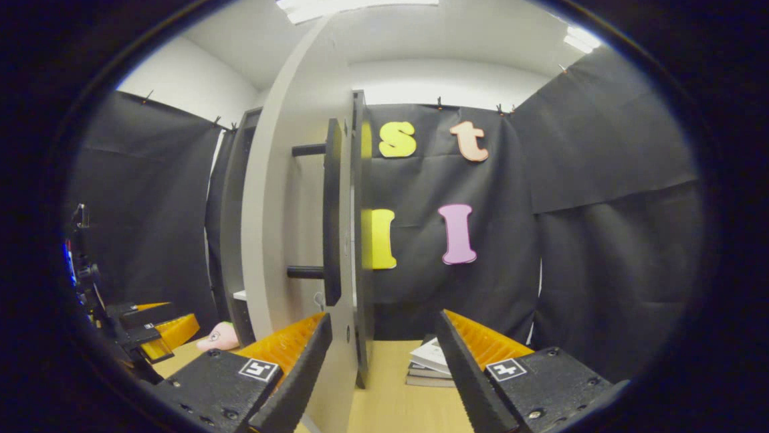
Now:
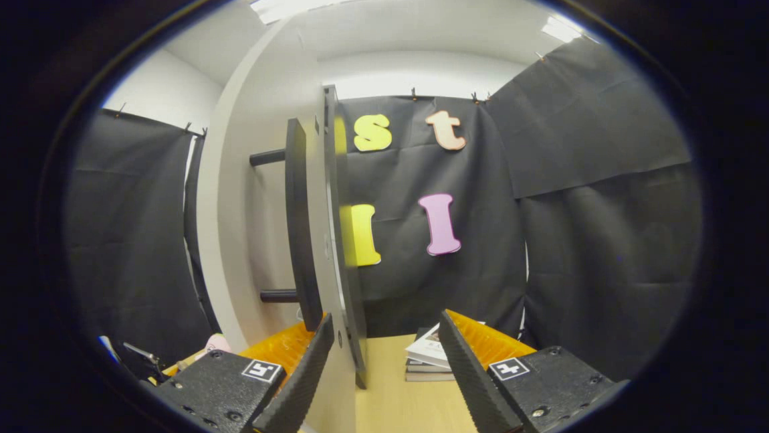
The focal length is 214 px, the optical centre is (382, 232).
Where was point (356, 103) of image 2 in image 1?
[383, 109]
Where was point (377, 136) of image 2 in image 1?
[401, 143]
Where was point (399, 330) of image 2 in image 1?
[406, 335]
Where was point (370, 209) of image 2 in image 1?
[390, 214]
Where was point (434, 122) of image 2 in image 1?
[459, 132]
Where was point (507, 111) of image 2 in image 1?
[531, 124]
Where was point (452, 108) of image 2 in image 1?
[477, 119]
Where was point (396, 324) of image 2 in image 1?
[405, 329]
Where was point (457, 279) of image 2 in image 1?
[470, 290]
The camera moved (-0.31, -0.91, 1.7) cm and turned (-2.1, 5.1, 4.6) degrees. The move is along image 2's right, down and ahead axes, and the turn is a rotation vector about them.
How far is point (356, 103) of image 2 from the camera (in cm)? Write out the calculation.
Match in image 1: (383, 109)
Lens distortion: too large to triangulate
Estimated depth ≈ 97.0 cm
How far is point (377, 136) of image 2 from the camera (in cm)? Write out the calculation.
Match in image 1: (401, 143)
Lens distortion: too large to triangulate
Estimated depth ≈ 96.1 cm
